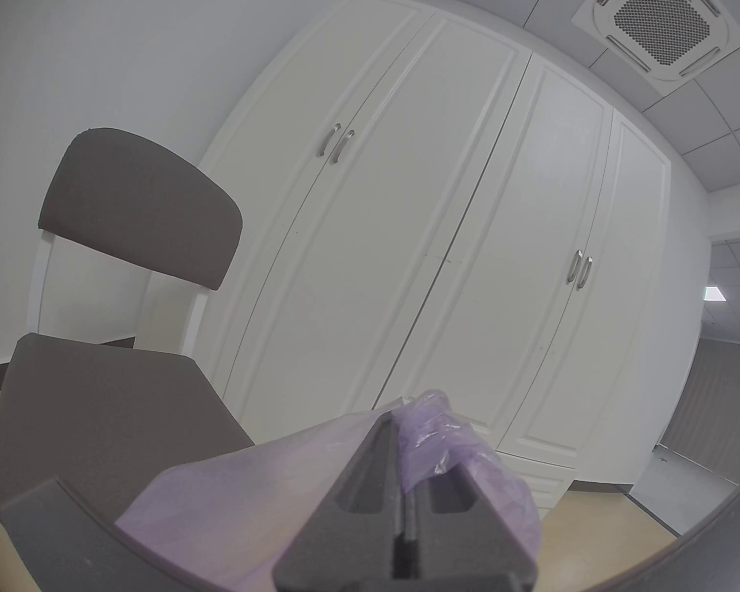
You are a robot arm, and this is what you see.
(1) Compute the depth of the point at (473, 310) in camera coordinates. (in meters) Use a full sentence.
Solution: The distance from the camera to the point at (473, 310) is 0.623 m.
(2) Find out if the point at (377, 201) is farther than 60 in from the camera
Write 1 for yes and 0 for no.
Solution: 0
